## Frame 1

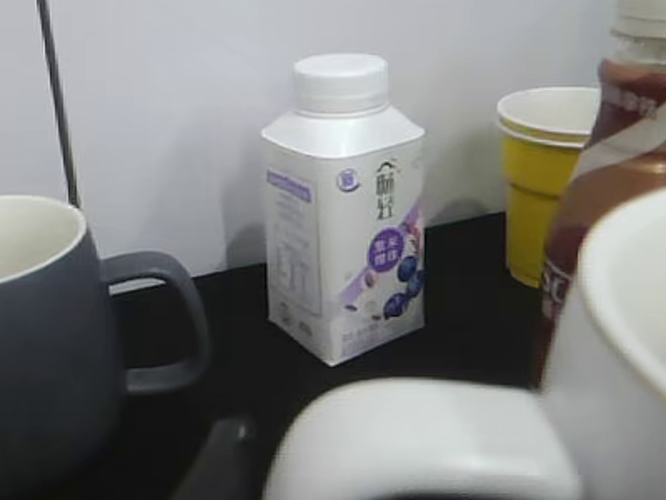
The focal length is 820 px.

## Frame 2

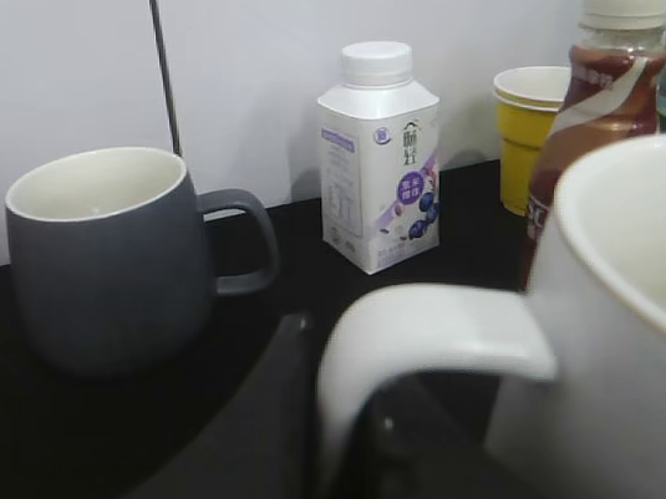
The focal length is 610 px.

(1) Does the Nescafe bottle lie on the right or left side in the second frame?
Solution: Right
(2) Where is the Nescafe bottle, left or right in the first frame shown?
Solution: Right
